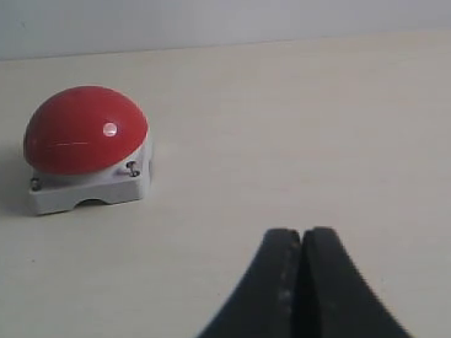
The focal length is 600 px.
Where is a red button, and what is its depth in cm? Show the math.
Location: (86, 132)
Endpoints: (77, 86), (95, 200)
Apparent size = √((95 − 77)² + (200 − 86)²) = 115 px
True size ≈ 8.7 cm
Depth = focal length × true size ÷ apparent size = 600 × 8.7 ÷ 115 = 45.4 cm
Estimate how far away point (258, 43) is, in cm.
68.4
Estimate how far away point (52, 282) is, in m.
0.396
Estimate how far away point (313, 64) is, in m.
0.625
